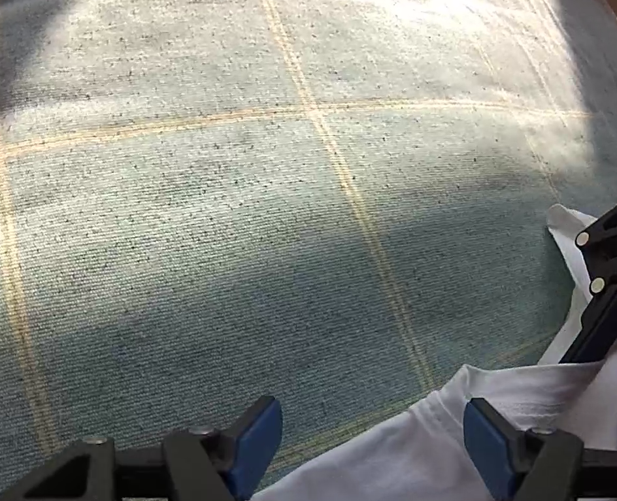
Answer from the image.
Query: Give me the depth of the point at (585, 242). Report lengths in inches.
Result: About 7.6in.
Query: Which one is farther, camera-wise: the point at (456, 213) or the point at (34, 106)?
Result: The point at (456, 213).
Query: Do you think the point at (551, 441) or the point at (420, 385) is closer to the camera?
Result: The point at (551, 441).
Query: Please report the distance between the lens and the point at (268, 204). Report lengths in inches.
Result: About 8.5in.
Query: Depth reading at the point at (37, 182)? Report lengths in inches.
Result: About 7.1in.
